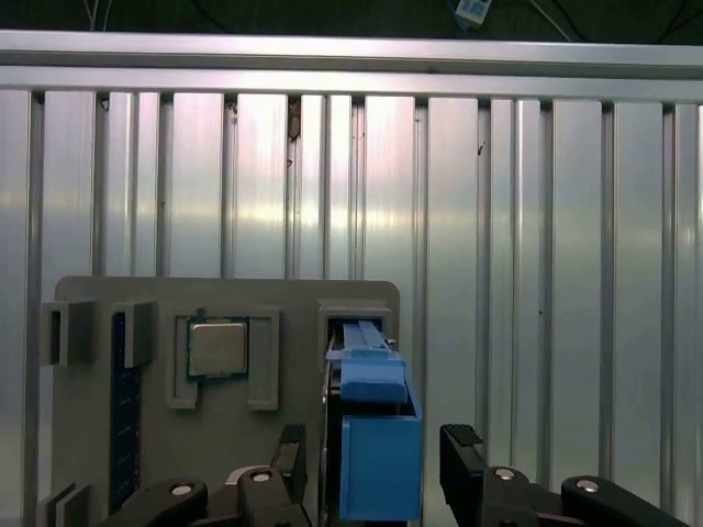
Query: Please tell me the depth of the point at (192, 37) as seen from the camera. (in millimeters) Answer in JSON.
Result: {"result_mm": 271}
Query: distance from camera to the point at (406, 230) in millimeters? Answer in JSON.
Result: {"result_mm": 273}
Query: If I'm looking through this camera, how far away is the point at (203, 457) in millimeters? Answer in JSON.
Result: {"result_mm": 260}
Query: What's the z-distance of the point at (270, 402) from the camera in millimeters? Answer in JSON.
Result: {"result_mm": 253}
Query: Could you tell me how far apart the point at (270, 402) and the point at (203, 457) really are in millimeters? Answer in JSON.
Result: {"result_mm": 55}
Query: Find the real distance, not the image one, between the point at (35, 500) and the point at (406, 230). (in millimeters) Answer in JSON.
Result: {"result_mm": 285}
